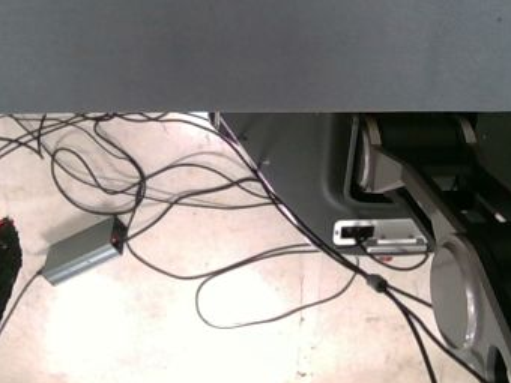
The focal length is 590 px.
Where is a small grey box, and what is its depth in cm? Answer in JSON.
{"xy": [99, 242], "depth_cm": 145.3}
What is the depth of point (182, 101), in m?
0.25
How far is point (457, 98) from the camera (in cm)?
25.4
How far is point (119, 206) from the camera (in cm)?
146.5
